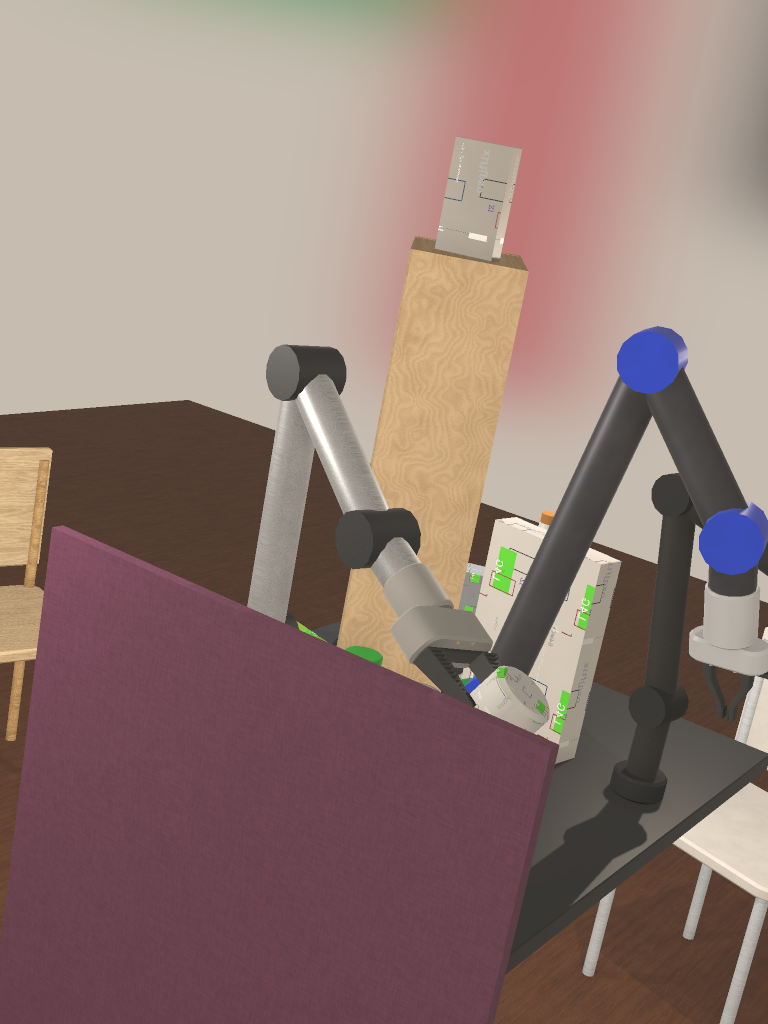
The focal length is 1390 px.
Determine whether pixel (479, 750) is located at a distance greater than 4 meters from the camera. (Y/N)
N

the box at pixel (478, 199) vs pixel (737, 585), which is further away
the box at pixel (478, 199)

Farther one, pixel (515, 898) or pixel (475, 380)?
pixel (475, 380)

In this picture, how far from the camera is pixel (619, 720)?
about 2.35 meters

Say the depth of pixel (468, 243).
about 2.12 meters

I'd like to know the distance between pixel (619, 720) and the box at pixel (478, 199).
about 0.90 meters

